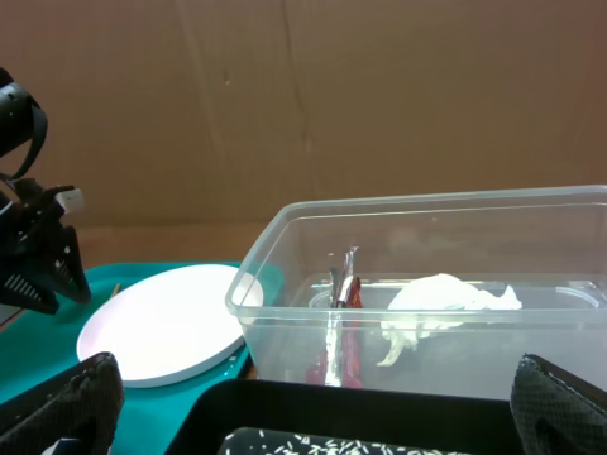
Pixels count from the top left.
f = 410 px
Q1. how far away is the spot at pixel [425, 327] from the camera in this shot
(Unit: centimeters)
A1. 25.6 centimeters

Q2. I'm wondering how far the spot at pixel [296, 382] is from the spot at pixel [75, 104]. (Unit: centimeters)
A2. 60.5 centimeters

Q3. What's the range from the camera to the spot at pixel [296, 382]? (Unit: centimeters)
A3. 31.3 centimeters

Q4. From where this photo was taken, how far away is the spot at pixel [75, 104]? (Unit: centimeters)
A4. 67.3 centimeters

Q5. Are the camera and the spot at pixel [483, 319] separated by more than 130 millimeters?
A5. yes

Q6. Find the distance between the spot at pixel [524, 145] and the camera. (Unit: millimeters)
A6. 538 millimeters

